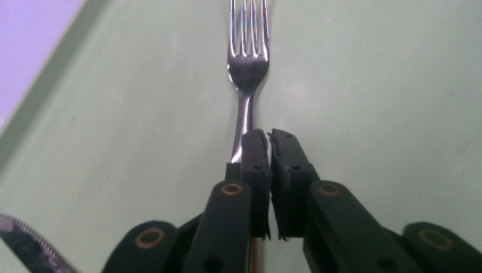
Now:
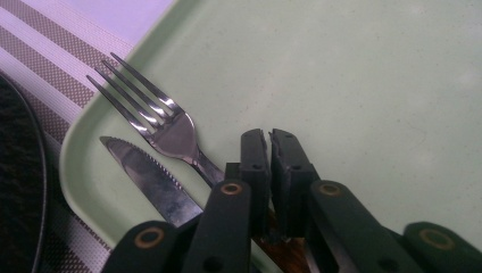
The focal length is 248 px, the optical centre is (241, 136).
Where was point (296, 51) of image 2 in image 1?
[148, 118]
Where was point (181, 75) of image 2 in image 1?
[52, 149]
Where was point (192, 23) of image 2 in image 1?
[59, 96]
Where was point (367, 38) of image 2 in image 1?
[207, 100]
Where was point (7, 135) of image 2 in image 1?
out of view
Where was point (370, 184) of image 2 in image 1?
hidden
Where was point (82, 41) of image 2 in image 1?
out of view
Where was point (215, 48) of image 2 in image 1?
[80, 120]
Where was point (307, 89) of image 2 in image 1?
[157, 154]
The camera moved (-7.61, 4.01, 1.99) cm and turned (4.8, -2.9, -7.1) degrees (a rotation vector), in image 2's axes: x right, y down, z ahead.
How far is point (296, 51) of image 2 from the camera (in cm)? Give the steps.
Match in image 1: (148, 118)
Lens distortion: small
Corrected for the turn = (148, 118) rotated by (-4.8, 2.9, 7.1) degrees = (164, 129)
Parallax in x = 164 − 296 = -132 px
Pixels from centre = 164 − 241 = -77 px
Depth = (focal length × move right − pixels from centre × move ahead) ÷ parallax = (248 × (-7.61) − (-77) × 1.99) ÷ (-132) = (-1887.28 − (-153.23)) ÷ (-132) = -1734.05 ÷ (-132) = 13.1 cm
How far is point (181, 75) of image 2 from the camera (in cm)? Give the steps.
Match in image 1: (52, 149)
Lens distortion: small
Corrected for the turn = (52, 149) rotated by (-4.8, 2.9, 7.1) degrees = (69, 147)
Parallax in x = 69 − 181 = -112 px
Pixels from centre = 69 − 241 = -172 px
Depth = (focal length × move right − pixels from centre × move ahead) ÷ parallax = (248 × (-7.61) − (-172) × 1.99) ÷ (-112) = (-1887.28 − (-342.28)) ÷ (-112) = -1545 ÷ (-112) = 13.8 cm
